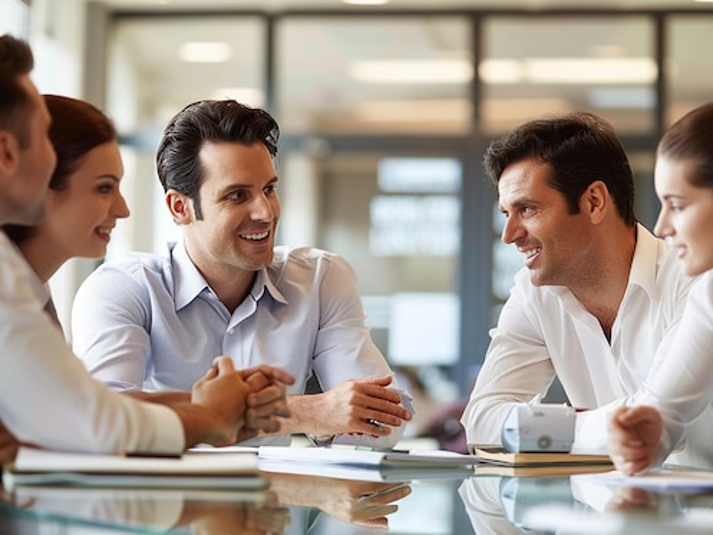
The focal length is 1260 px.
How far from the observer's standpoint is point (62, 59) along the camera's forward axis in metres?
7.59

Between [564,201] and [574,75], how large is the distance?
462 cm

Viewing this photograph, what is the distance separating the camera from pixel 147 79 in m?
7.93

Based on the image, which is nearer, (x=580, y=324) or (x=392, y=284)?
(x=580, y=324)

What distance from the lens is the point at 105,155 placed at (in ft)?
7.46

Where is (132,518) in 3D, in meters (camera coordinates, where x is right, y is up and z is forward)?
(-0.26, -0.29, 1.44)

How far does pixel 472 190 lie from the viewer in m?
7.61

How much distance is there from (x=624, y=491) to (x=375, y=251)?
6.13m

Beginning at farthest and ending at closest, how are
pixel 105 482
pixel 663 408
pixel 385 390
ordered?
pixel 385 390, pixel 663 408, pixel 105 482

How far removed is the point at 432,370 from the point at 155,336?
185 inches

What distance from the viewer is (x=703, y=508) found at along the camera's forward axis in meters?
1.63

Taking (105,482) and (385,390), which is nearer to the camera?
(105,482)

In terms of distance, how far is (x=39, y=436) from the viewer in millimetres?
1693

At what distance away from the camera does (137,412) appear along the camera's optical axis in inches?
68.4

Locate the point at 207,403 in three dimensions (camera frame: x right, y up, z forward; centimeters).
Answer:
(-23, -21, 194)

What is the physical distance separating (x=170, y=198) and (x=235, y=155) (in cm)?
26

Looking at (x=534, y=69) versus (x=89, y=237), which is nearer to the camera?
(x=89, y=237)

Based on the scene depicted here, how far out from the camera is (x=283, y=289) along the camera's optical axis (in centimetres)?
317

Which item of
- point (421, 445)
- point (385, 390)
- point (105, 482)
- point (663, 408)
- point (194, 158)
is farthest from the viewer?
point (421, 445)

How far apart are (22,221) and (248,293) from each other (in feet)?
3.85

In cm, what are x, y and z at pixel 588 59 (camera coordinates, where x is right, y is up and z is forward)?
(140, 125, 759)

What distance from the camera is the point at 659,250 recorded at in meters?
3.06

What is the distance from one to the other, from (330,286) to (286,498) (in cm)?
144
